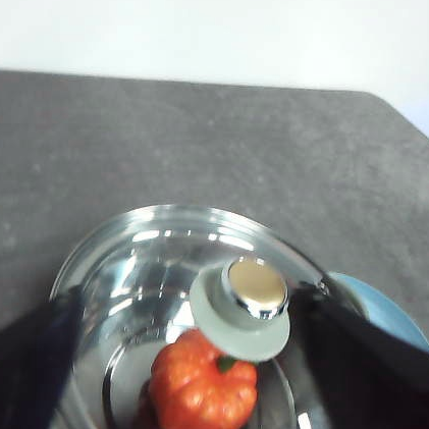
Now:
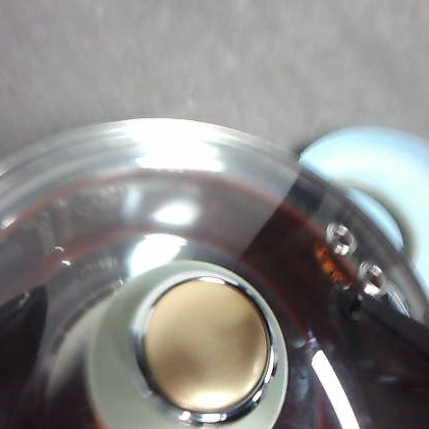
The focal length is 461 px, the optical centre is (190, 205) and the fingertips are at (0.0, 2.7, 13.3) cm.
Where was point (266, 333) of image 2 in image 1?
[284, 286]
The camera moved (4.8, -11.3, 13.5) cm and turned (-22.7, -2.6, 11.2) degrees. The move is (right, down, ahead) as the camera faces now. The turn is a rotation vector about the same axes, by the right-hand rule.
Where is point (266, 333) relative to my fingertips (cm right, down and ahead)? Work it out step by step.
In image 1: (284, 286)
Lens distortion: small
Without the rotation = (284, 286) rotated by (22.7, 2.6, -11.2) degrees = (304, 79)
Disparity in y = 79 − 333 = -254 px
Pixels from centre = 79 − 205 = -126 px
Depth = (focal length × move down − pixels from centre × move ahead) / disparity = (461 × (-11.3) − (-126) × 13.5) / (-254) = (-5209.3 − (-1701)) / (-254) = -3508.3 / (-254) = 13.8 cm
Right of the camera = (x − centre x) × depth / focal length = (266 − 190) × 13.8 / 461 = 2.3 cm
Down from the camera = (y − centre y) × depth / focal length = (333 − 205) × 13.8 / 461 = 3.8 cm
From the fingertips = (right, down, depth) − fingertips = (2.3, 3.8, 13.8) − (0.0, 2.7, 13.3) = (2.3, 1.1, 0.5) cm
Between the fingers? maybe
